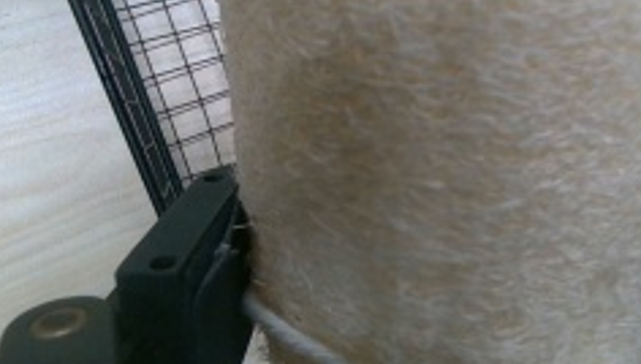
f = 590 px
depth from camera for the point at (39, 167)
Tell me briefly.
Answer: I'd say 21.7 centimeters.
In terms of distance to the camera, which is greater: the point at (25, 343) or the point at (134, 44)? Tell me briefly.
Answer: The farther one is the point at (134, 44).
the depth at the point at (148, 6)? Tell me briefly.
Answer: It's 22.1 centimeters away.
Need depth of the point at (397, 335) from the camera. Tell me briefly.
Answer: 6.4 centimeters or so.
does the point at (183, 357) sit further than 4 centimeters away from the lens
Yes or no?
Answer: yes
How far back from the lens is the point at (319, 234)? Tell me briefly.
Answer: About 6.5 centimeters from the camera.
